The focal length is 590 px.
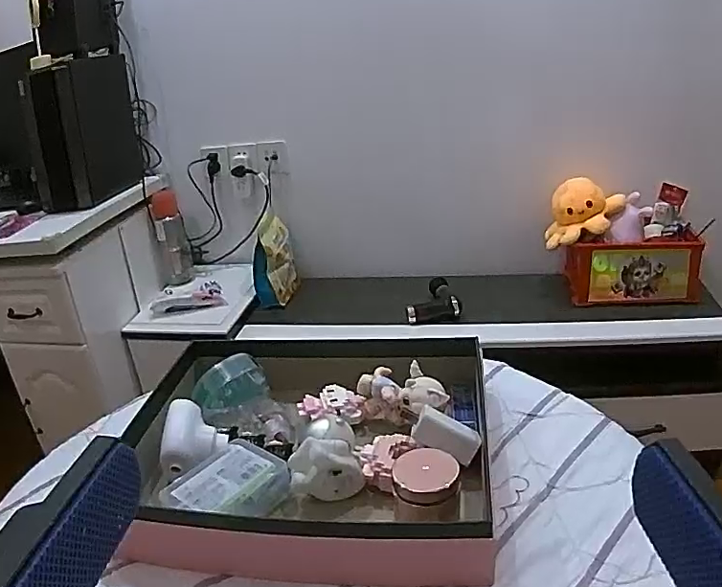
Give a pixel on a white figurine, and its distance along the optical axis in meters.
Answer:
[326,463], 0.409 meters

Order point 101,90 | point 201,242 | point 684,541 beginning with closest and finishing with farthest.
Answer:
point 684,541 < point 101,90 < point 201,242

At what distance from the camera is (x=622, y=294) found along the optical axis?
132.1 centimetres

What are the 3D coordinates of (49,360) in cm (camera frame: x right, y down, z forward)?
(-75.5, 16.6, 128.6)

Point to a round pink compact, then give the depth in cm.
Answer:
(426, 472), 37.5 cm

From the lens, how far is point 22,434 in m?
1.712

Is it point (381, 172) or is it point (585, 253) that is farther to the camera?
point (381, 172)

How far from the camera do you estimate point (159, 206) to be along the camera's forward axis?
1525mm

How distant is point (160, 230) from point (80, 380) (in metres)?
0.470

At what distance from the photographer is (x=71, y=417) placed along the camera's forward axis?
136.0cm

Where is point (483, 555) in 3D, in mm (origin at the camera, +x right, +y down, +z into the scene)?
(73, 161, 331)

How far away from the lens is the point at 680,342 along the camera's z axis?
46.00 inches

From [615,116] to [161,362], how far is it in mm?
1305

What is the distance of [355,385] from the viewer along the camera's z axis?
55.9cm

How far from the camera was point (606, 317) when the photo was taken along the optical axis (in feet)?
4.234

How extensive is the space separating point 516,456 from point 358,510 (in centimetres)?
13.6

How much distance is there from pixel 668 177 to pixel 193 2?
53.59 inches

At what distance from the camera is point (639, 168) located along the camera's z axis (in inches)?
55.24

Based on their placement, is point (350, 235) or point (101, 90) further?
point (350, 235)
